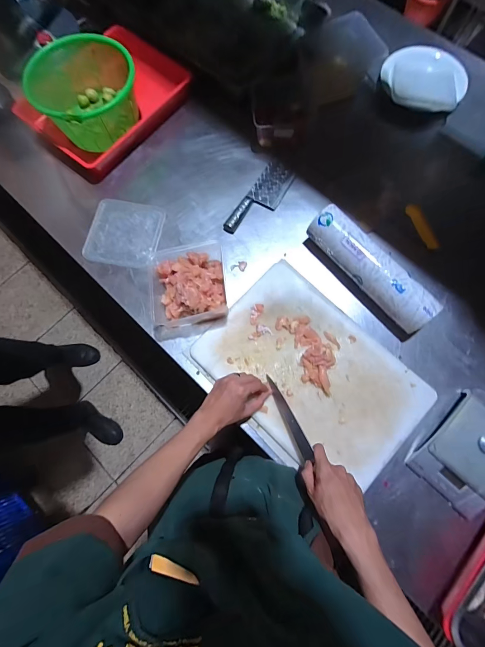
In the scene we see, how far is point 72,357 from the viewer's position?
1494 millimetres

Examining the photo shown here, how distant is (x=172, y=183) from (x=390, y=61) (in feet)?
2.225

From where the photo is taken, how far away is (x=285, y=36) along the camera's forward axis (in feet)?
2.578

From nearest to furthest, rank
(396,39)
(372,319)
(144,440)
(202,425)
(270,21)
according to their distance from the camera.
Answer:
(202,425), (372,319), (270,21), (396,39), (144,440)

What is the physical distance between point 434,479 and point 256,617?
0.487 metres

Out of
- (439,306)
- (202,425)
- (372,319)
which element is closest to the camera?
(202,425)

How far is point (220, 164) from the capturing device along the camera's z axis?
2.554 feet

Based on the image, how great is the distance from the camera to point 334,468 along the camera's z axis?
1.589ft

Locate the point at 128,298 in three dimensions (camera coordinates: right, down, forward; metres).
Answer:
(-0.269, -0.058, 0.698)

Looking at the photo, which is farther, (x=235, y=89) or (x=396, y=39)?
(x=396, y=39)

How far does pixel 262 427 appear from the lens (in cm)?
60.8

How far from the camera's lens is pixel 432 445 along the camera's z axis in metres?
0.567

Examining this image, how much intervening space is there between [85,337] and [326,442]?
139.3cm

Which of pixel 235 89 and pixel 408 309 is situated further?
pixel 235 89

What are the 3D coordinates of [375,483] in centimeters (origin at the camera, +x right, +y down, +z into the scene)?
(25.7, 31.0, 57.2)

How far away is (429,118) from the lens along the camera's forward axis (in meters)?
0.787

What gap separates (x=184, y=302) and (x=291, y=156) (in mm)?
484

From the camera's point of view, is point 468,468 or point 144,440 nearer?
point 468,468

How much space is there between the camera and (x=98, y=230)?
29.08 inches

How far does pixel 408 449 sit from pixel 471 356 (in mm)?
243

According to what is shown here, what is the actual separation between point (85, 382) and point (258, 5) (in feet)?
5.362

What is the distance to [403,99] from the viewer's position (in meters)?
0.752

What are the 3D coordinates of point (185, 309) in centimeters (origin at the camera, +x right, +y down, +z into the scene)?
(-12.4, -3.0, 64.4)
